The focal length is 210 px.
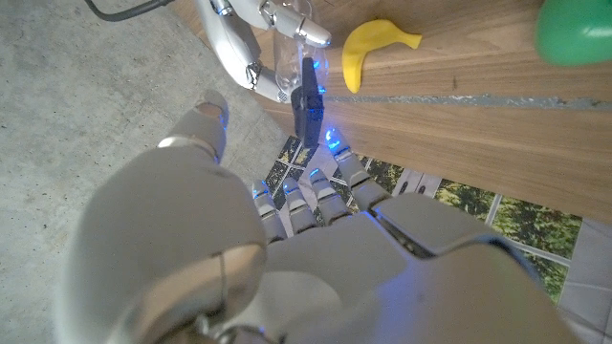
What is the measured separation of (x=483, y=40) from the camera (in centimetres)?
25.6

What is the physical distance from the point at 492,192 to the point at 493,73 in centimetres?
30.9

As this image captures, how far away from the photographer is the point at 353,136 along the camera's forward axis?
0.66 metres

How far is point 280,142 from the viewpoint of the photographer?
106.9 centimetres

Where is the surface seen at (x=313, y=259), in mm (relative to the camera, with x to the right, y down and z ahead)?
(4, 23, 64)

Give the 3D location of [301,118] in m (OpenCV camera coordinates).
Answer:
(0.000, -0.057, 0.225)

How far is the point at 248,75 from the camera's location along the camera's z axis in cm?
26.6

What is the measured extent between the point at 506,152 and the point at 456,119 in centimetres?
9.5

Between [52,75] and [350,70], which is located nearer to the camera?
[350,70]

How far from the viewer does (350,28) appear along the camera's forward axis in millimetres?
351

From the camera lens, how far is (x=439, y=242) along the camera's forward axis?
2.38 inches

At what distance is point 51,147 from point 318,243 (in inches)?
35.53

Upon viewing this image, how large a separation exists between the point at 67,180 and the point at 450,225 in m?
0.95

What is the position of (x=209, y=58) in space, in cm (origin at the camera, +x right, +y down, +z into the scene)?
(-33.9, -40.4, 79.3)

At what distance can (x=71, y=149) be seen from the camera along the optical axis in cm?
63.5

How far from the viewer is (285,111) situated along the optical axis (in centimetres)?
83.1

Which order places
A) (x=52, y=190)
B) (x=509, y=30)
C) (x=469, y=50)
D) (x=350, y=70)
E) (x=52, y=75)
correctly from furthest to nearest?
(x=52, y=190) → (x=52, y=75) → (x=350, y=70) → (x=469, y=50) → (x=509, y=30)

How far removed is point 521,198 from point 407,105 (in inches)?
11.60

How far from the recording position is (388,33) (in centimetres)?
29.8

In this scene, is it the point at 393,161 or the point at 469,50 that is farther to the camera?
the point at 393,161

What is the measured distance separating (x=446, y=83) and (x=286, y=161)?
750 millimetres

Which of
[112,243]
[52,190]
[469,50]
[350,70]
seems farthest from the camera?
[52,190]

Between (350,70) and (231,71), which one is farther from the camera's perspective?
(350,70)
